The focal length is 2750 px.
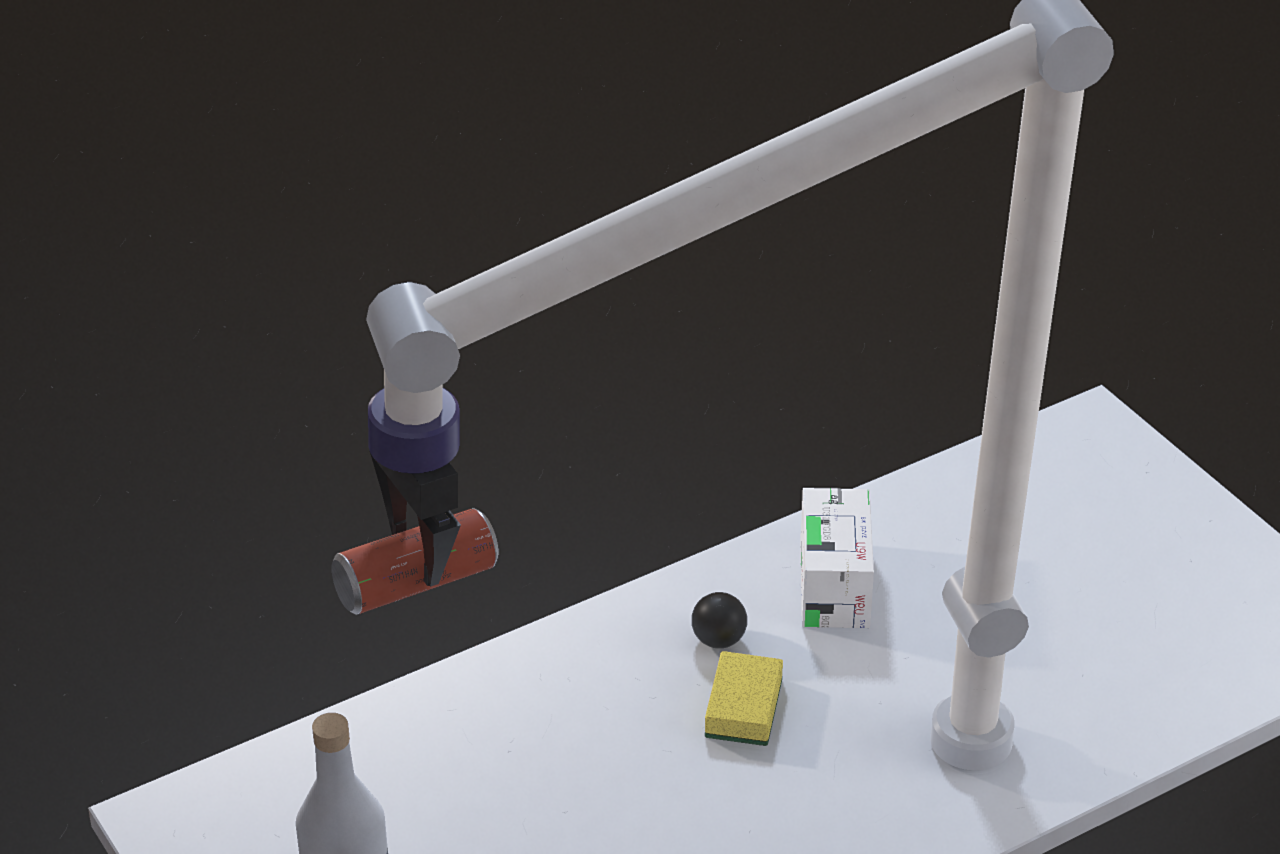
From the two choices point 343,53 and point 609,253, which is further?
point 343,53

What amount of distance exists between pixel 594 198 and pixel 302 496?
2.892 ft

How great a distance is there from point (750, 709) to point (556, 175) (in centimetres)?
220.0

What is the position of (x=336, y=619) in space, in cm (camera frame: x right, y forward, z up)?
(-42.8, 388.2, -27.1)

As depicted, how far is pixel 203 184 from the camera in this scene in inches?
185.81

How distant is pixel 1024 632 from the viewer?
2.546 m

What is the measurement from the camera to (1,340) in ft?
14.379

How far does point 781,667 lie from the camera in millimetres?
2716

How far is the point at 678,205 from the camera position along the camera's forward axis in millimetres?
2148

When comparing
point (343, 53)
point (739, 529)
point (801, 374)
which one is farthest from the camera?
point (343, 53)

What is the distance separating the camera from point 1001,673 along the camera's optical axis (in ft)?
8.517

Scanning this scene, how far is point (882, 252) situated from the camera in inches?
179.54

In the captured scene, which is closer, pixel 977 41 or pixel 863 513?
pixel 863 513

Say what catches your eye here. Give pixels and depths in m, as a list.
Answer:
- box (836, 558): 2.763 m
- ball (719, 620): 2.738 m

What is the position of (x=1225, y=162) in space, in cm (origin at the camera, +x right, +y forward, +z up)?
(101.2, 476.3, 45.7)

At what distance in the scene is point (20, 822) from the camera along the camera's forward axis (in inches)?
141.24

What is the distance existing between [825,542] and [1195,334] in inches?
69.63

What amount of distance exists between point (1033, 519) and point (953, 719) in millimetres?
360
